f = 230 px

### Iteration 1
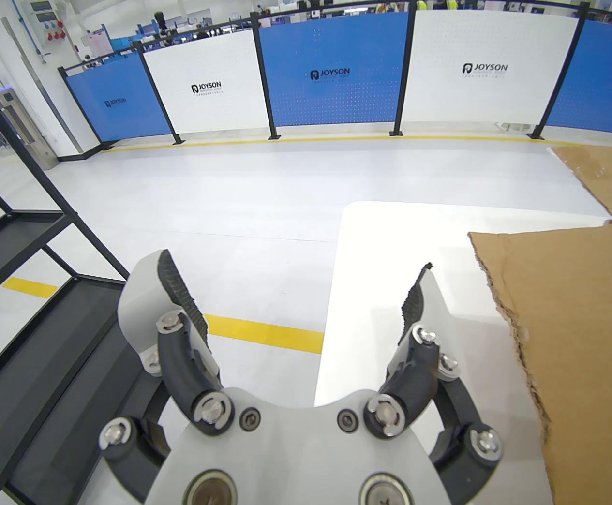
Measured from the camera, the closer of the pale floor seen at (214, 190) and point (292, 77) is the pale floor seen at (214, 190).

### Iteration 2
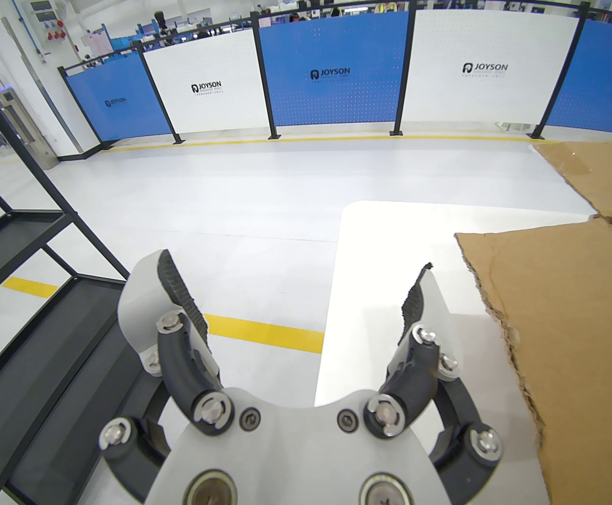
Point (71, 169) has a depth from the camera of 2.86 metres.
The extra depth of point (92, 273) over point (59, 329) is 0.61 metres.
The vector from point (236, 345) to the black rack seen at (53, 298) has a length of 0.78 metres.

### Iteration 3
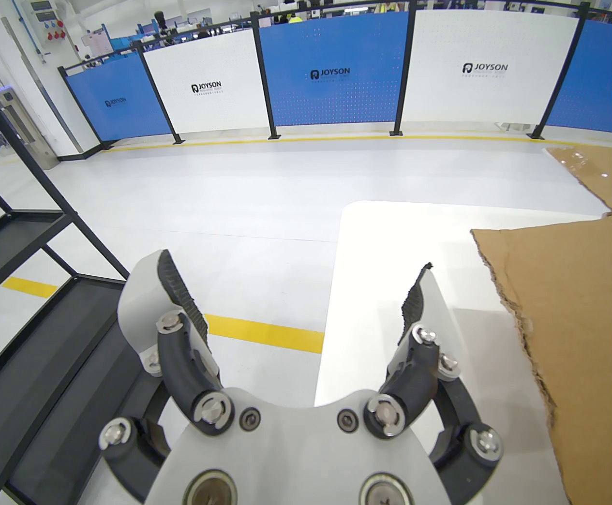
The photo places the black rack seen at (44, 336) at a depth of 0.69 metres.

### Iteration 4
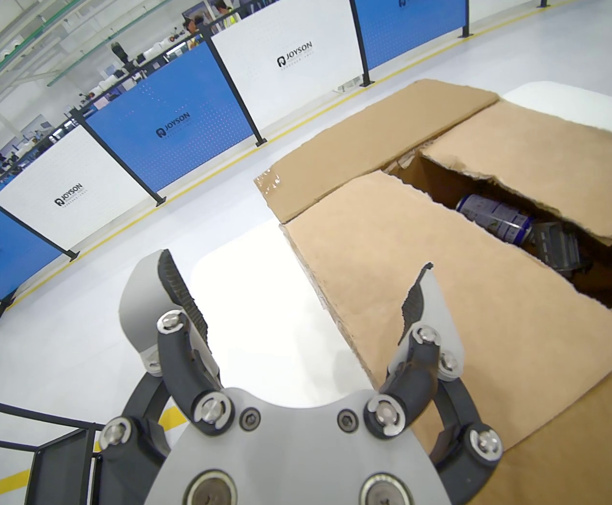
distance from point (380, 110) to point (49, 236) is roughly 3.77 metres
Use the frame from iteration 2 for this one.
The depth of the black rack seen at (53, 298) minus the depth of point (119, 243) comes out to -0.76 metres.
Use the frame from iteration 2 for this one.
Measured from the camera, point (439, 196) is 1.65 metres away.
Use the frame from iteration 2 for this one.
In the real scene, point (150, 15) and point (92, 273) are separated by 4.80 metres, point to point.
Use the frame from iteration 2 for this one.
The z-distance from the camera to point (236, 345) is 1.02 metres.
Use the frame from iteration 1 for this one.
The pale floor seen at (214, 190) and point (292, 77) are 1.49 metres apart.
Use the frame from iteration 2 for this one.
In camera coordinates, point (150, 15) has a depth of 3.48 metres.
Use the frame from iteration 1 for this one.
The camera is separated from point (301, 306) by 1.13 metres.
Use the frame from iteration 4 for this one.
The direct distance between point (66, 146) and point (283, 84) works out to 2.28 metres.
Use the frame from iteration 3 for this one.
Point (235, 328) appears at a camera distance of 1.10 metres.
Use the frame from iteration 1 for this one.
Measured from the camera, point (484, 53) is 1.95 metres away.
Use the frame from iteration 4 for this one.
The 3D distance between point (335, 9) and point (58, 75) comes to 4.73 metres.
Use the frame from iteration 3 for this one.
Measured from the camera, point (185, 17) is 3.10 metres away.
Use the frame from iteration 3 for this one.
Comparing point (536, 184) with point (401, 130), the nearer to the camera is point (536, 184).
